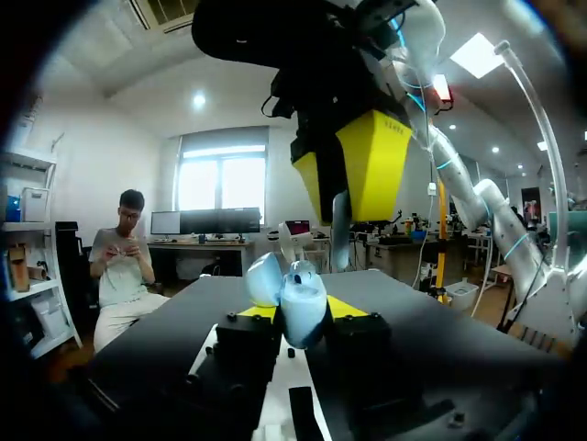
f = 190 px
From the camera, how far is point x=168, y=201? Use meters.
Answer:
~2.550 meters
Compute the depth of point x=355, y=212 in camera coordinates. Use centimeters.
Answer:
~6.5 centimeters
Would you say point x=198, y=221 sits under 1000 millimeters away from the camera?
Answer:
No
